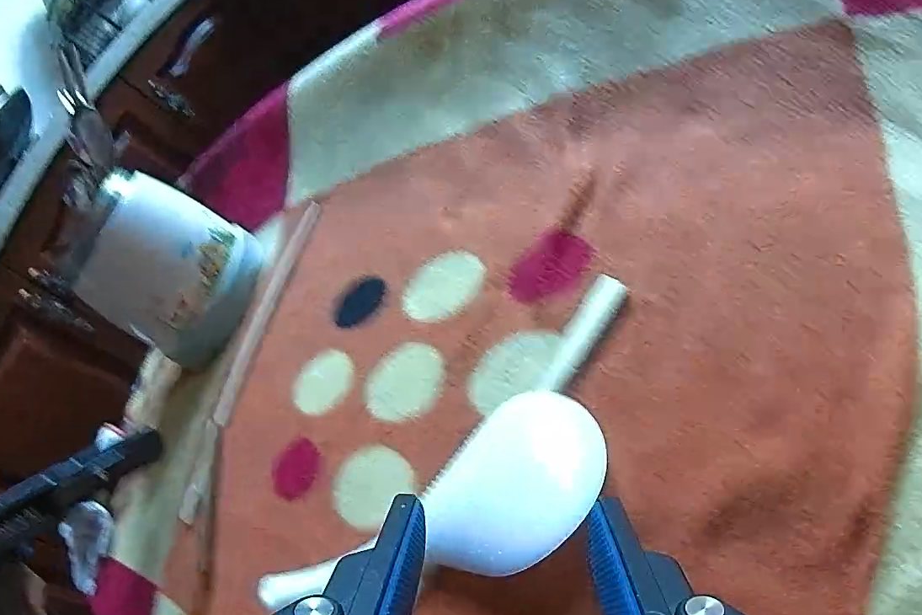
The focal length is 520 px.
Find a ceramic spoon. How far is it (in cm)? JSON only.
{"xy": [535, 499], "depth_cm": 12.6}
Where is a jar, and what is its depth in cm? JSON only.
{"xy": [172, 280], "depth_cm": 26.9}
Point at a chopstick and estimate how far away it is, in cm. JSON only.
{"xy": [263, 305], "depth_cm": 29.3}
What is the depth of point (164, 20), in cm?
67.6
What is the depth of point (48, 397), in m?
0.619
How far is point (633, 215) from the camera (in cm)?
16.5
